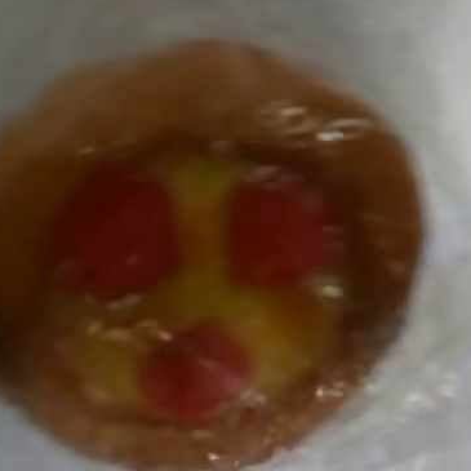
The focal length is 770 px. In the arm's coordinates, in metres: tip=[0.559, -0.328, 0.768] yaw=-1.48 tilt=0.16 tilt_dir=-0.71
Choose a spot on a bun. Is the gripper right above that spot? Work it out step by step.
Bun: at (195, 253)
Spot straight below the gripper: (245, 361)
Error right in the image ≈ -0.008 m
Error up in the image ≈ 0.017 m
Image right, in the arm's axes = (cos(yaw), sin(yaw)) = (cos(-1.48), sin(-1.48)) = (0.091, -0.996)
Image up, in the arm's axes = (-sin(yaw), cos(yaw)) = (0.996, 0.091)
Move = error right × image right + error up × image up = -0.008 × (0.091, -0.996) + 0.017 × (0.996, 0.091) = (0.016, 0.010) m
Goal = tip + move = (0.559, -0.328) + (0.016, 0.010) = (0.575, -0.318) m
Length of the move = √(0.016² + 0.010²) = 0.019 m
Lined up (within 0.02 m)? 0.019 < 0.02, so yes
